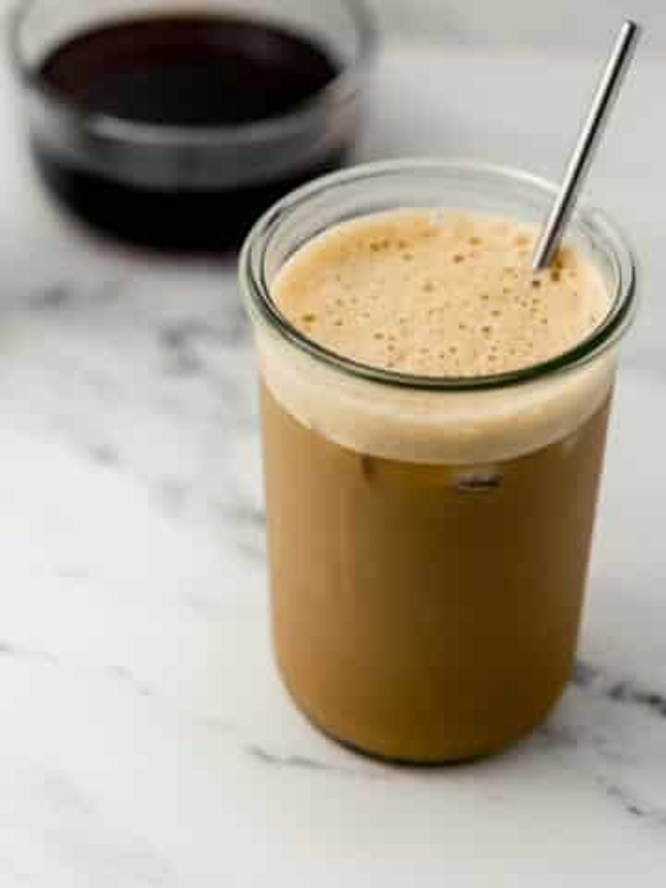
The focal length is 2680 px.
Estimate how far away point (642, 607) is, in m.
0.680
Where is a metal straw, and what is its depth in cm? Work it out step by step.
Location: (587, 145)
Endpoints: (537, 271), (635, 23)
Apparent size = sqrt((635 - 537)^2 + (271 - 23)^2) = 267 px
True size ≈ 5.8 cm
Depth = focal length * true size / apparent size = 2680 * 5.8 / 267 = 58.2 cm
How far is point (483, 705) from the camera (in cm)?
62.3
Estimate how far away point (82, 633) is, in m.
0.675
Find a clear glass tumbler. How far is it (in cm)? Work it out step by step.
Location: (430, 494)
Endpoints: (424, 161), (430, 761)
Apparent size = sqrt((430 - 424)^2 + (761 - 161)^2) = 600 px
True size ≈ 13.3 cm
Depth = focal length * true size / apparent size = 2680 * 13.3 / 600 = 59.4 cm
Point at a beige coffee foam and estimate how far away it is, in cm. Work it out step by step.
Location: (433, 335)
Endpoints: (259, 332), (611, 357)
Apparent size = sqrt((611 - 259)^2 + (357 - 332)^2) = 353 px
True size ≈ 7.8 cm
Depth = focal length * true size / apparent size = 2680 * 7.8 / 353 = 59.2 cm
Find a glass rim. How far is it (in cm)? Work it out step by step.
Location: (413, 380)
Endpoints: (239, 261), (635, 298)
Apparent size = sqrt((635 - 239)^2 + (298 - 261)^2) = 398 px
True size ≈ 8.6 cm
Depth = focal length * true size / apparent size = 2680 * 8.6 / 398 = 57.9 cm
